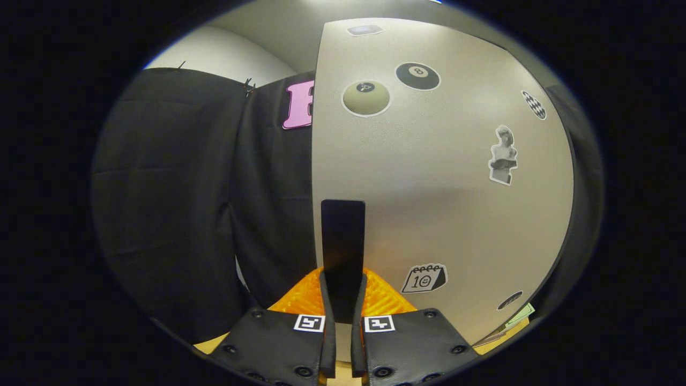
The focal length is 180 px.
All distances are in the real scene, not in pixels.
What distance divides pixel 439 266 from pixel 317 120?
181mm

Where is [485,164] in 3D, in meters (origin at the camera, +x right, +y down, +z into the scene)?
(0.115, -0.030, 0.102)

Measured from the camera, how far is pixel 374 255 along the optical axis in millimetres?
137

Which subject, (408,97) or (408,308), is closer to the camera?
(408,308)

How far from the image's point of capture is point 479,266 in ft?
0.37

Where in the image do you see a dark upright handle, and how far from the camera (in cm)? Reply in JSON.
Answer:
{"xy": [343, 242], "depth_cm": 10.9}

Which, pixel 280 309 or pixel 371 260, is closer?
pixel 280 309

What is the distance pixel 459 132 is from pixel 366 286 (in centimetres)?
14.8

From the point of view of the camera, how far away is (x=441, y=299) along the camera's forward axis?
125 millimetres

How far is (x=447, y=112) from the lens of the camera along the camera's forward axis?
105mm

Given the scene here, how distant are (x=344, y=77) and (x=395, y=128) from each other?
79 millimetres

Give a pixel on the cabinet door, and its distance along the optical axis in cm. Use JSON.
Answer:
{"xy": [445, 182], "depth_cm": 11.5}

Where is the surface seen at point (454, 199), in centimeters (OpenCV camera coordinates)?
(8.6, 0.2, 11.5)

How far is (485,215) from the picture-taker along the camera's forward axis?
10.7cm

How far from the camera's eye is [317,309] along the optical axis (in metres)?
0.07

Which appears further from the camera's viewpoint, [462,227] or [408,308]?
[462,227]

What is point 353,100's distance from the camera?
0.411ft

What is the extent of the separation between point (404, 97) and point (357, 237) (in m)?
0.13

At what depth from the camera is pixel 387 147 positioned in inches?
4.87
